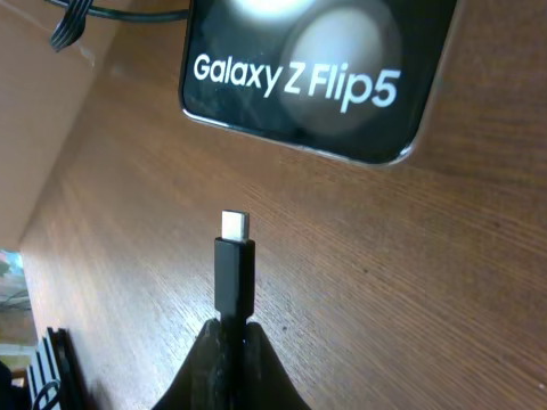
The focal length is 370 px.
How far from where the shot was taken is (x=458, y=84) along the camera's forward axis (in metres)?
0.204

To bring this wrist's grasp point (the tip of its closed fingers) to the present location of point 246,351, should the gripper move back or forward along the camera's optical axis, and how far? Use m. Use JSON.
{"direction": "back", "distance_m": 0.019}

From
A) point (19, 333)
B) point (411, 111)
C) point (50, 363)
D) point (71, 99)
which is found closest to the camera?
point (411, 111)

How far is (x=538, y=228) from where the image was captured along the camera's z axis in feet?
0.533

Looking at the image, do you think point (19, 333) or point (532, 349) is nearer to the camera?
point (532, 349)

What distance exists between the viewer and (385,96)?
73mm

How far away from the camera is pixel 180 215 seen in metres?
0.337

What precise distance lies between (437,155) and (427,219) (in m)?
0.034

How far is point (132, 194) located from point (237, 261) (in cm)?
36.0

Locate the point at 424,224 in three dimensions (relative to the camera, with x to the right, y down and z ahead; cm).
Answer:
(7.5, 1.0, 19.2)

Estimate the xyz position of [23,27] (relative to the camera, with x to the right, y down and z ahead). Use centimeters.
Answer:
(-41.3, -29.4, 57.0)

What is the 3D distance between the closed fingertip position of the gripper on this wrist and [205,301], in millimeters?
193

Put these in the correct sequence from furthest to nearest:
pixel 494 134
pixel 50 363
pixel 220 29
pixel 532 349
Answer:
1. pixel 50 363
2. pixel 494 134
3. pixel 532 349
4. pixel 220 29

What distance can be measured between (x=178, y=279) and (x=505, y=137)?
9.73 inches

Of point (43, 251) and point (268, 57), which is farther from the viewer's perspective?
point (43, 251)

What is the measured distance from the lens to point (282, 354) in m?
0.221

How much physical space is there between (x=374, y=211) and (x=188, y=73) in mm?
142

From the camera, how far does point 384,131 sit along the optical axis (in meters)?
0.074

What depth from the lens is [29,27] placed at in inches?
22.60

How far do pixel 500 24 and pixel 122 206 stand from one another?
0.382 meters

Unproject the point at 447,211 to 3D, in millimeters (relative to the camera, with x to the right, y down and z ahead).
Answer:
(84, 3, 188)

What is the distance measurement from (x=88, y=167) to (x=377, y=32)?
22.09 inches

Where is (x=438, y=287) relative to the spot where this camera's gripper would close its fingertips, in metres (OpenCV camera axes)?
(0.085, 0.004, 0.085)

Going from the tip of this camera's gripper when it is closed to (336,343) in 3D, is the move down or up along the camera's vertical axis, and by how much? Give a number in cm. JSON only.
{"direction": "down", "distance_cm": 4.0}

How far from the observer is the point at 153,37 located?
0.531 meters

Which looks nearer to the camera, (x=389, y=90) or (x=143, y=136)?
(x=389, y=90)

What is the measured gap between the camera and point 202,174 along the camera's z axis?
1.097 feet
